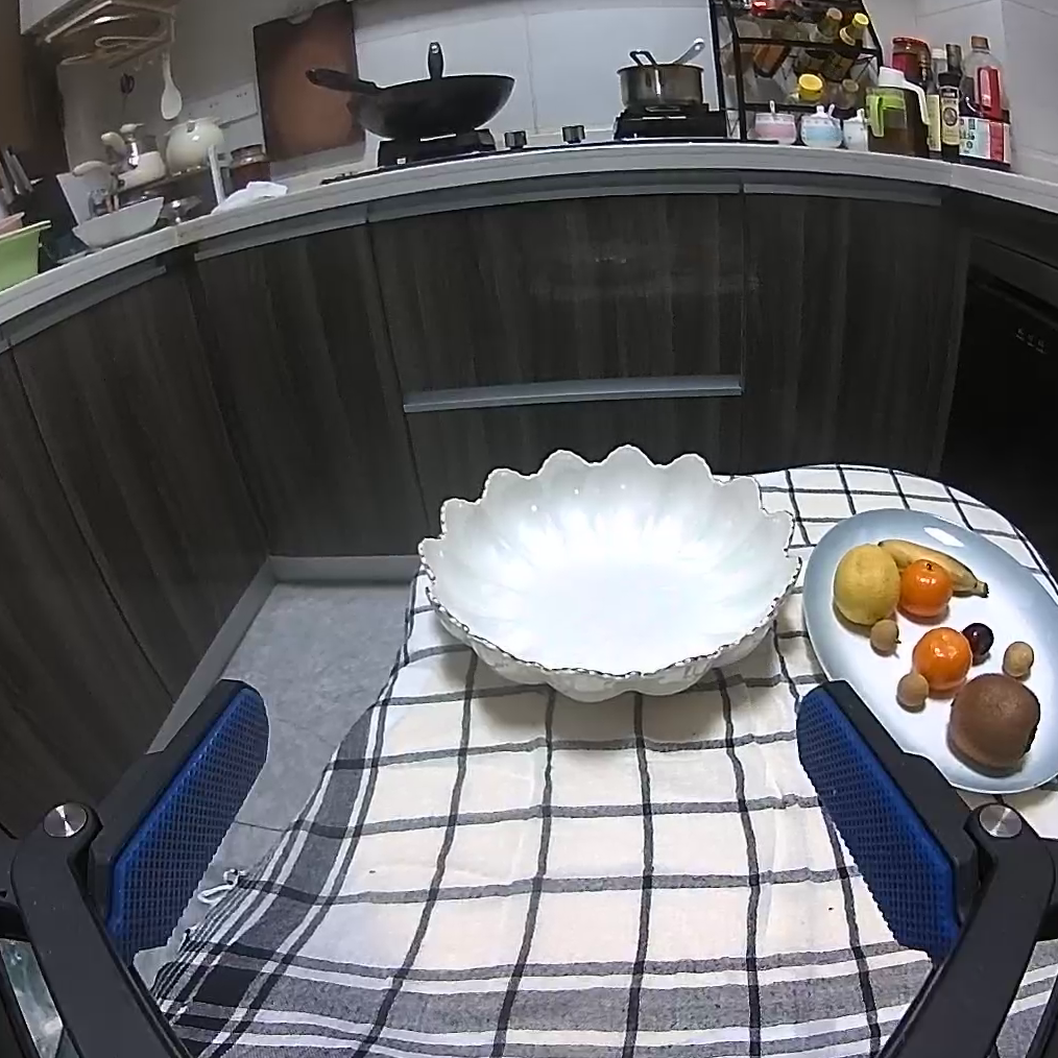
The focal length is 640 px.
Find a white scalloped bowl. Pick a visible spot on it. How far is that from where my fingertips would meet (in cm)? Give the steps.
Where the fingertips would meet: at (531, 670), depth ≈ 13.1 cm
White scalloped bowl: at (594, 583), depth ≈ 53.4 cm
Ahead = object depth − fingertip depth = 53.4 − 13.1 = 40.3 cm
Right of the fingertips ≈ 5.2 cm
Down from the fingertips ≈ 3.3 cm
Total distance = √(ahead² + right² + down²) = √(40.3² + 5.2² + 3.3²) = 40.8 cm
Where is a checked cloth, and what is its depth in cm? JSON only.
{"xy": [530, 917], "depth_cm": 29.3}
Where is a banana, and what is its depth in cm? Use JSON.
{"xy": [918, 550], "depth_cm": 47.7}
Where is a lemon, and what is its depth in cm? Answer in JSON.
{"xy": [866, 578], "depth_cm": 42.9}
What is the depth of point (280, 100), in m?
1.30
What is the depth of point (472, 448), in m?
1.16
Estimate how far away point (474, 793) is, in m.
0.37
